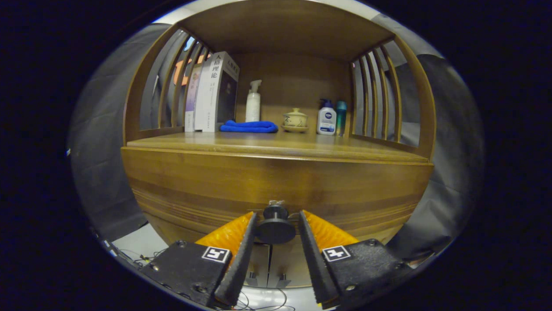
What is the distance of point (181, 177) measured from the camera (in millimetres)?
147

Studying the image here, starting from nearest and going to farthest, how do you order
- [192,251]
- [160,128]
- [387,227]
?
[192,251], [387,227], [160,128]

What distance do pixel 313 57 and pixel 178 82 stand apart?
488 millimetres

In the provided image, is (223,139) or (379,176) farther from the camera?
(223,139)

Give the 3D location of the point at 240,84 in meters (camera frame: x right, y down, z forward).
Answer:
(-0.131, -0.303, 0.461)

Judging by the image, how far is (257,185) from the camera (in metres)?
0.145

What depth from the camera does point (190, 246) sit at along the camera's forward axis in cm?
6.1

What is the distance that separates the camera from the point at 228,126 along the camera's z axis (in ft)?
1.135

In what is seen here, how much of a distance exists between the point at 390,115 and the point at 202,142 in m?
0.412

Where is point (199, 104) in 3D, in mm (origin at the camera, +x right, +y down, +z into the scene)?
(-205, -159, 324)

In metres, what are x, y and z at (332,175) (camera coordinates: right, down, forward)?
(0.059, 0.023, 0.140)

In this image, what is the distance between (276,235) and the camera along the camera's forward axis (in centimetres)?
11.8

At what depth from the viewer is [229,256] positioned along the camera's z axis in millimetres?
62

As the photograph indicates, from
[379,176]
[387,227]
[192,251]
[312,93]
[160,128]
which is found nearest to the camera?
[192,251]

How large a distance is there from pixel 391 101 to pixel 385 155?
0.825 feet

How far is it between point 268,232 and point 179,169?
0.131 metres

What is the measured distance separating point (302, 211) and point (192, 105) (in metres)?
0.392

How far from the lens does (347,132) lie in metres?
0.484

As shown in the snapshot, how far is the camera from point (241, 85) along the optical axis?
18.19 inches

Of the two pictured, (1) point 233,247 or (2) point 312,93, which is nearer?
(1) point 233,247

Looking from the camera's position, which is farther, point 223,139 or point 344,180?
point 223,139

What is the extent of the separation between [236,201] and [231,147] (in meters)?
0.070

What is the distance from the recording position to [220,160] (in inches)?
5.57
